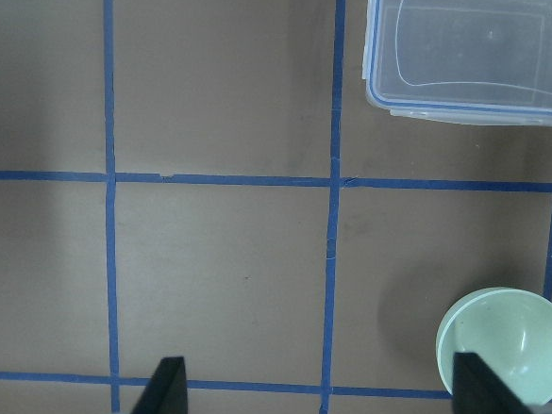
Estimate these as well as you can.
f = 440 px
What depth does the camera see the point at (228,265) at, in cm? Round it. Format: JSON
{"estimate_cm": 49}
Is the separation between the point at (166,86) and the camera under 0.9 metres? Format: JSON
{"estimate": true}
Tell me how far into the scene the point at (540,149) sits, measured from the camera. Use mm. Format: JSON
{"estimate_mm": 456}
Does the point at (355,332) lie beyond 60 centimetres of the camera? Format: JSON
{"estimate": false}
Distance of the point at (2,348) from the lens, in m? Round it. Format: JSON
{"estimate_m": 0.52}
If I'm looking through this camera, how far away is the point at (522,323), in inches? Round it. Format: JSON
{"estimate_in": 19}
